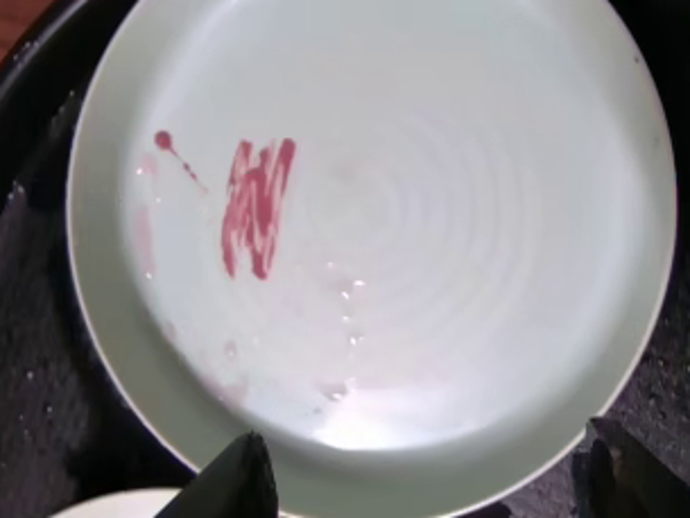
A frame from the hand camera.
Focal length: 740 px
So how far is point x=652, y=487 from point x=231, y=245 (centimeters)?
18

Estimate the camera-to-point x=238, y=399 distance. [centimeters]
24

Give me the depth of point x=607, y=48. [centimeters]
19

